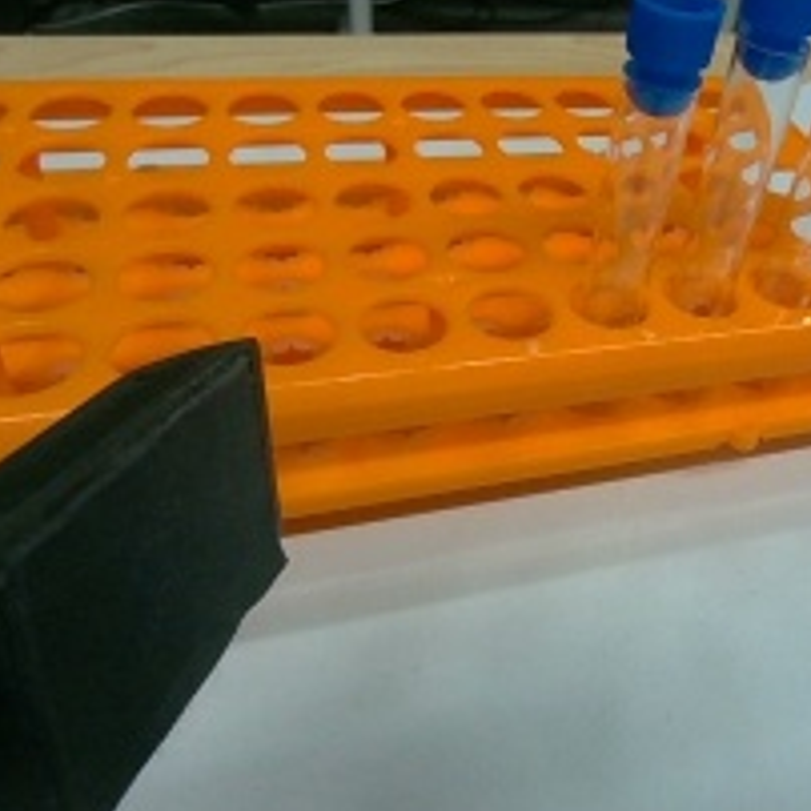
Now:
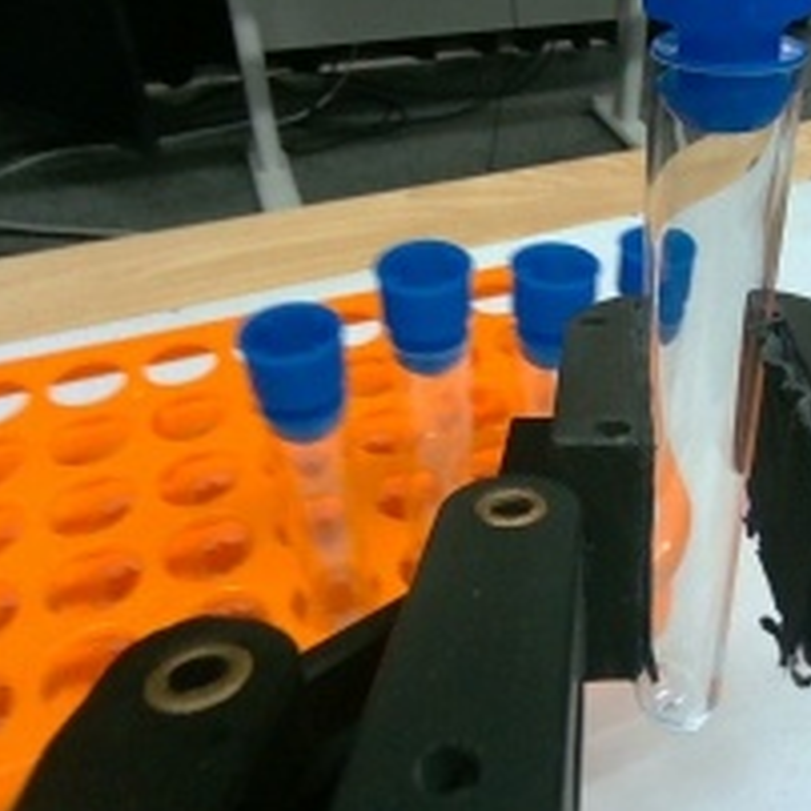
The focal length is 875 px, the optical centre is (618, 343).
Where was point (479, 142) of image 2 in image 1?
hidden
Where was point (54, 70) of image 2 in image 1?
out of view
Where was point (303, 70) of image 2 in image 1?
out of view
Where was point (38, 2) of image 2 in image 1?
out of view
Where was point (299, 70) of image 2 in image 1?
out of view
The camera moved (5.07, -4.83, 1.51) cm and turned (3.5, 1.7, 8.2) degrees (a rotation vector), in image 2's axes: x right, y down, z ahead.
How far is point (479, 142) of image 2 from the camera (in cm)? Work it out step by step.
Match in image 1: hidden, so can't triangulate
Estimated depth ≈ 183.2 cm
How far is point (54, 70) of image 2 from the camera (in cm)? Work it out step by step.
Match in image 1: out of view, so can't triangulate
Estimated depth ≈ 143.7 cm
